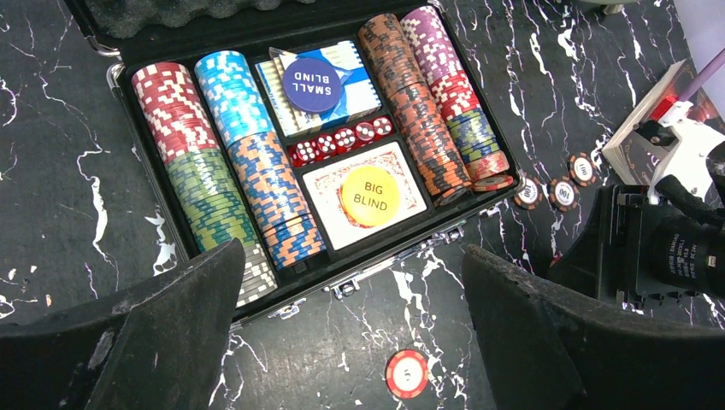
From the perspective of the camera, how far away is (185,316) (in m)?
0.101

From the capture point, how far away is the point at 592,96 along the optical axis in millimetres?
451

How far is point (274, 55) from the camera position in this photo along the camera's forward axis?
0.296m

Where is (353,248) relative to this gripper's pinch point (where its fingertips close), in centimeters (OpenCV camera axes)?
(0.1, 1.4, 14.4)

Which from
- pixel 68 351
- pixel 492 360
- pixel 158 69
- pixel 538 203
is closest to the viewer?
pixel 68 351

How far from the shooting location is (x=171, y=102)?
0.251 metres

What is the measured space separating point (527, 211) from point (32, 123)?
0.440m

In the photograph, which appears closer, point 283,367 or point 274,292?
point 274,292

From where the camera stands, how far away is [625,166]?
0.428 metres

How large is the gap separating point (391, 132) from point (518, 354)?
250 millimetres

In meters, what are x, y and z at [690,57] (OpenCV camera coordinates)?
(0.482, -0.218, 0.526)

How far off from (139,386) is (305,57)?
270 millimetres

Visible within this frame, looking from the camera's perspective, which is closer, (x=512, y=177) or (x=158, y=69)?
(x=158, y=69)

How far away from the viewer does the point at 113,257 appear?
0.266 meters

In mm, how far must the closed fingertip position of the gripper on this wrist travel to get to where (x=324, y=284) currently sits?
128

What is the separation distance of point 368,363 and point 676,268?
0.803 feet

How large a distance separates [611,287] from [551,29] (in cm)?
32.2

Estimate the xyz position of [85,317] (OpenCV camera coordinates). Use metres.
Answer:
(-0.055, 0.022, 0.074)

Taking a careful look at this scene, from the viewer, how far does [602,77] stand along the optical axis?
0.462 metres

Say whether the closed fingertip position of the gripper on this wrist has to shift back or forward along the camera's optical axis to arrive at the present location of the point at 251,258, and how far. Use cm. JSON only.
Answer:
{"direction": "forward", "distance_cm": 10.2}

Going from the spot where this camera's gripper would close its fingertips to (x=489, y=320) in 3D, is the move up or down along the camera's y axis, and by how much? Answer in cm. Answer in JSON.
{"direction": "down", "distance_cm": 1.9}

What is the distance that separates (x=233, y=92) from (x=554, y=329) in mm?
253

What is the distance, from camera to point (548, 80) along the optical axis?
16.99 inches

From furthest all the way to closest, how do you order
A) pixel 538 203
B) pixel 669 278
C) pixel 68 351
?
pixel 538 203 > pixel 669 278 > pixel 68 351

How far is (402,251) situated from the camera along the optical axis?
32.9 centimetres

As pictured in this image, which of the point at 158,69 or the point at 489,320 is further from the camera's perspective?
the point at 158,69

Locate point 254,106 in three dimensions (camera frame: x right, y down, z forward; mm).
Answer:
(-74, -75, 270)
